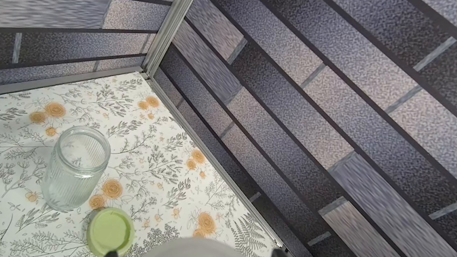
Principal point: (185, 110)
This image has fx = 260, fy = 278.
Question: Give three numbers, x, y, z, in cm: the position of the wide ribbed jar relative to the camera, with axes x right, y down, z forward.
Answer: (-16.0, 6.4, 37.6)

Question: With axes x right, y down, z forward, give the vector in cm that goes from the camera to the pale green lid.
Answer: (-14.0, 19.6, 45.5)

